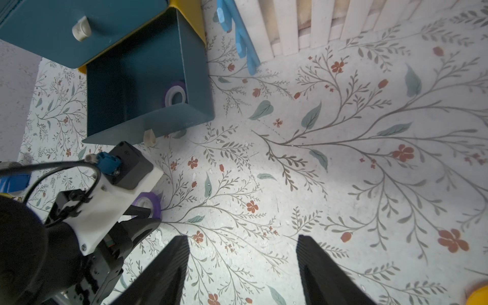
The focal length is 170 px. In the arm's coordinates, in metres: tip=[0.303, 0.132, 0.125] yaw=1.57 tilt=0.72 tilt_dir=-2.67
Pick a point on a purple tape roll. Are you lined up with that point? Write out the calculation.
Purple tape roll: pixel (178, 87)
Where the gripper would land, going straight down: (278, 211)
Offset right in the picture ≈ -0.147 m
Offset up in the picture ≈ 0.165 m
Picture right, in the arm's axes = (cos(yaw), sin(yaw)) = (cos(1.57), sin(1.57)) = (0.001, 1.000)
Picture up, in the arm's axes = (-sin(yaw), cos(yaw)) = (-1.000, 0.001)
Move = offset right · picture right + offset up · picture up = -0.147 · (0.001, 1.000) + 0.165 · (-1.000, 0.001) = (-0.165, -0.147) m
Target = tip + move = (0.303, 0.132) + (-0.165, -0.147) = (0.138, -0.015) m
Length of the move = √((-0.165)² + (-0.147)²) = 0.221 m
Lined up (within 0.02 m)? 0.221 ≥ 0.02, so no
